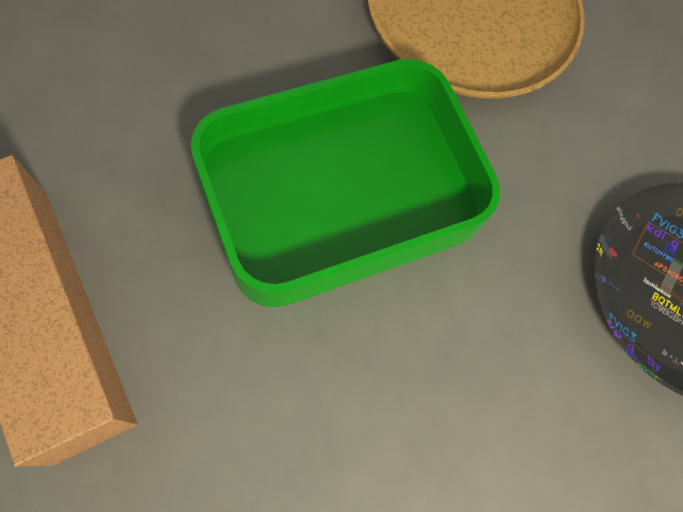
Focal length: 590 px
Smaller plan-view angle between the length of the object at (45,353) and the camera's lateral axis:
63°
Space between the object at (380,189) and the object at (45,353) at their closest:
8.7 cm
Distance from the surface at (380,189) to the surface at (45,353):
23.1 cm
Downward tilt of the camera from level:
70°
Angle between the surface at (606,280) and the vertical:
57°
